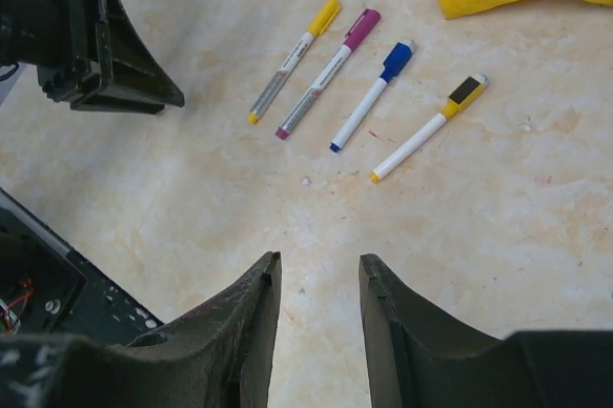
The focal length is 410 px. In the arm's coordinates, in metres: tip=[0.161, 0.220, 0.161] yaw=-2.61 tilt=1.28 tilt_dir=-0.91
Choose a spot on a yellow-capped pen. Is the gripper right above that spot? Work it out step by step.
Yellow-capped pen: at (329, 11)
Where the gripper would land: (408, 315)
Offset right in the image: about -0.051 m
Offset up in the image: about 0.275 m
Image right, in the arm's axes = (cos(yaw), sin(yaw)) = (cos(-2.61), sin(-2.61)) = (-0.862, -0.507)
Image up, in the arm's axes = (-sin(yaw), cos(yaw)) = (0.507, -0.862)
Move = offset right * image right + offset up * image up = -0.051 * (-0.862, -0.507) + 0.275 * (0.507, -0.862) = (0.183, -0.211) m
New position = tip + move = (0.161, 0.220) + (0.183, -0.211) = (0.344, 0.009) m
Distance to move = sqrt(0.183^2 + (-0.211)^2) = 0.279 m
Lined up (within 0.02 m)? 0.279 >= 0.02, so no
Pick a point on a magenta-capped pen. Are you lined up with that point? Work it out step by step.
Magenta-capped pen: at (369, 18)
Where the gripper would land: (408, 315)
Offset right in the image: about -0.013 m
Offset up in the image: about 0.251 m
Image right, in the arm's axes = (cos(yaw), sin(yaw)) = (cos(-2.61), sin(-2.61)) = (-0.862, -0.507)
Image up, in the arm's axes = (-sin(yaw), cos(yaw)) = (0.507, -0.862)
Move = offset right * image right + offset up * image up = -0.013 * (-0.862, -0.507) + 0.251 * (0.507, -0.862) = (0.138, -0.210) m
New position = tip + move = (0.161, 0.220) + (0.138, -0.210) = (0.299, 0.010) m
Distance to move = sqrt(0.138^2 + (-0.210)^2) = 0.251 m
Lined up (within 0.02 m)? 0.251 >= 0.02, so no
